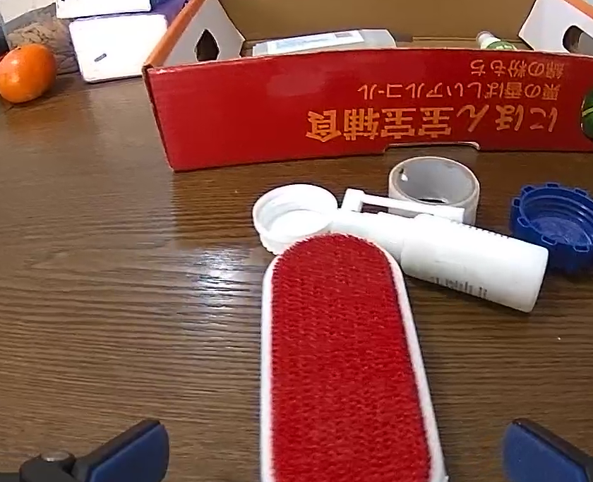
- How far back from the lens is the surface at [409, 447]?
A: 0.141m
B: 0.078m
- A
- Distance of the surface at [116, 90] from the lens?
A: 0.448m
B: 0.252m
C: 0.798m
D: 0.141m
- A
- how far the surface at [116, 90] from the surface at [409, 447]
A: 0.893m
B: 0.414m
C: 0.192m
- B
